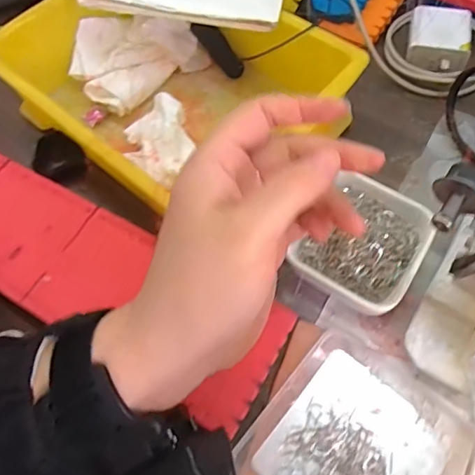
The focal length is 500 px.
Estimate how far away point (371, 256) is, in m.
0.318
